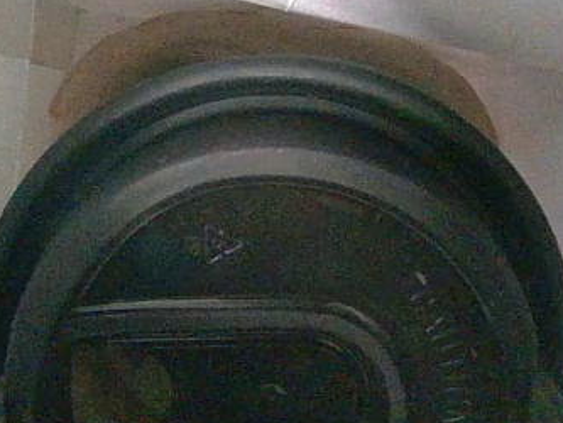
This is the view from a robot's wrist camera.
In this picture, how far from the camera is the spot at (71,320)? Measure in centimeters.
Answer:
8.1 centimeters
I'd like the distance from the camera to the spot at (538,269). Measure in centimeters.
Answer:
9.7 centimeters
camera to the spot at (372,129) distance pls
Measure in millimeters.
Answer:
86 millimeters
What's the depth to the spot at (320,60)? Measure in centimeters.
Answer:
8.6 centimeters
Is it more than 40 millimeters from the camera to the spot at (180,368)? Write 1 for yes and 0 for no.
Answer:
1
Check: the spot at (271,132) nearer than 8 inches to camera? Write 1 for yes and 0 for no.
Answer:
1
